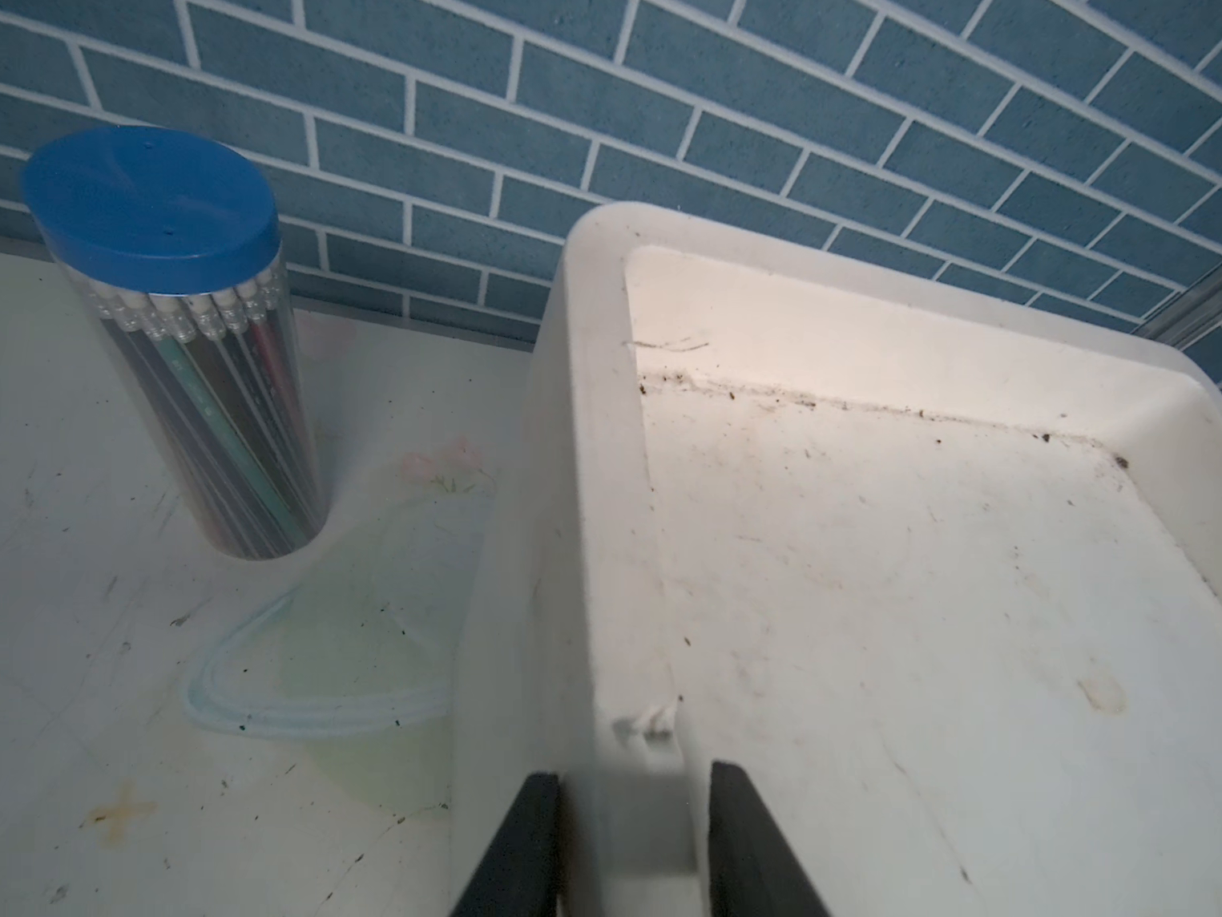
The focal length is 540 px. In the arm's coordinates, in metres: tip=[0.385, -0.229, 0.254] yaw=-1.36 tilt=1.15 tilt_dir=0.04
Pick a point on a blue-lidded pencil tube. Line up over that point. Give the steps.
Blue-lidded pencil tube: at (150, 207)
Spot straight below the gripper: (633, 776)
Offset right in the image ~ -0.155 m
Offset up in the image ~ 0.156 m
Image right, in the arm's axes = (cos(yaw), sin(yaw)) = (cos(-1.36), sin(-1.36)) = (0.209, -0.978)
Image up, in the arm's axes = (-sin(yaw), cos(yaw)) = (0.978, 0.209)
Move = offset right * image right + offset up * image up = -0.155 * (0.209, -0.978) + 0.156 * (0.978, 0.209) = (0.120, 0.184) m
Target = tip + move = (0.385, -0.229) + (0.120, 0.184) = (0.505, -0.045) m
Length of the move = sqrt(0.120**2 + 0.184**2) = 0.220 m
Lined up before moving (within 0.02 m)? 0.220 >= 0.02, so no
